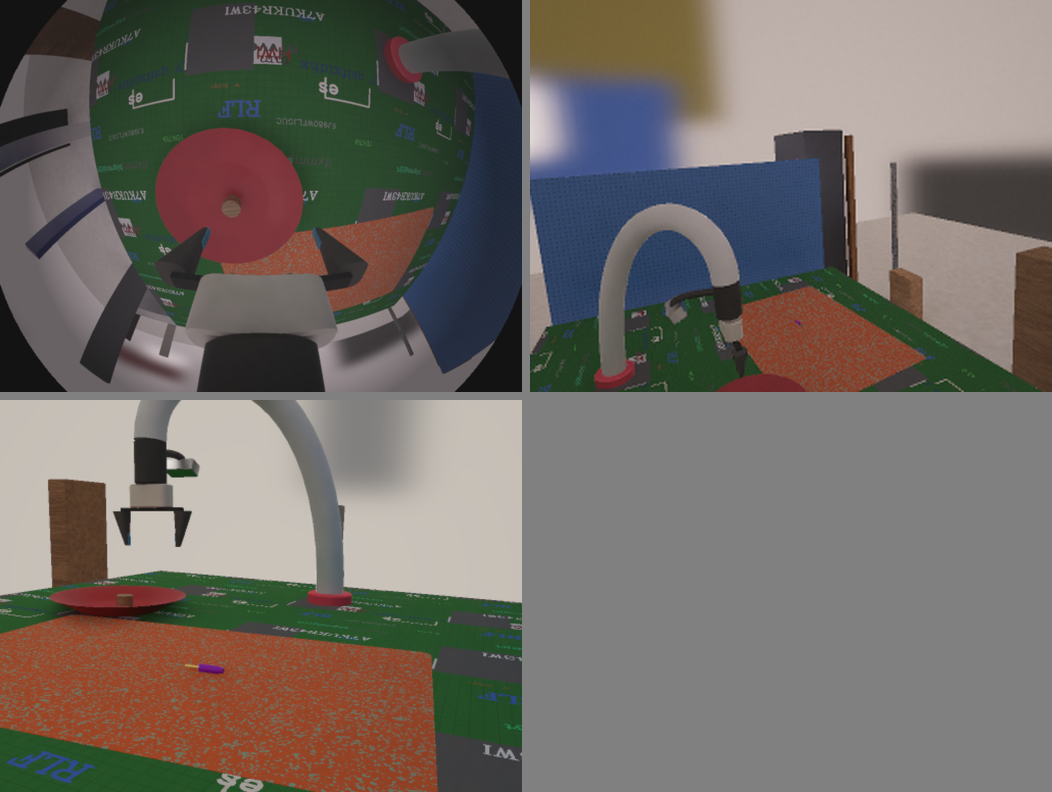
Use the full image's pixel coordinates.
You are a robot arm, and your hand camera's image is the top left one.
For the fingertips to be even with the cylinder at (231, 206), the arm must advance 9 cm.
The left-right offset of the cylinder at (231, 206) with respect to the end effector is 4 cm to the left.
